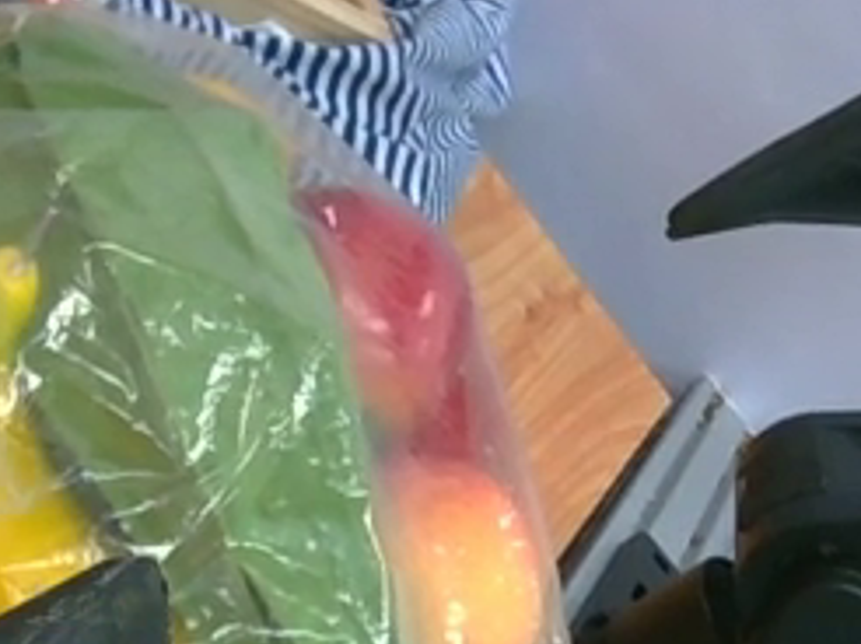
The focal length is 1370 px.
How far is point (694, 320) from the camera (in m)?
0.81
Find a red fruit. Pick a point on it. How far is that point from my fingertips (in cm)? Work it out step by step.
Where the fingertips would meet: pixel (553, 613), depth ≈ 14.9 cm
Red fruit: pixel (393, 274), depth ≈ 37.3 cm
Ahead = object depth − fingertip depth = 37.3 − 14.9 = 22.4 cm
Right of the fingertips ≈ -4.5 cm
Down from the fingertips ≈ -6.4 cm
Total distance = √(ahead² + right² + down²) = √(22.4² + (-4.5)² + (-6.4)²) = 23.7 cm
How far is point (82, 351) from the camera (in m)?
0.29
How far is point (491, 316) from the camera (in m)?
0.64
